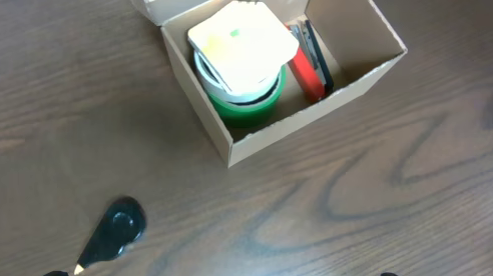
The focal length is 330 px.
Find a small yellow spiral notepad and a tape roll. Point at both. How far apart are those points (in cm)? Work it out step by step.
Small yellow spiral notepad: pixel (244, 44), depth ≈ 30.5 cm
Tape roll: pixel (213, 89), depth ≈ 31.3 cm
Gap in the image plane ≈ 5.0 cm
Depth gap = 31.3 - 30.5 = 0.8 cm
Straight-line distance = √(gap in the image plane² + depth gap²) = √(5.0² + 0.8²) = 5.1 cm
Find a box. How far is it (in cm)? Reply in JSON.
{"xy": [363, 47], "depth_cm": 34.7}
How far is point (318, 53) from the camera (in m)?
0.40
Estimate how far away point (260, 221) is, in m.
0.37
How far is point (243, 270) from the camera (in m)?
0.36
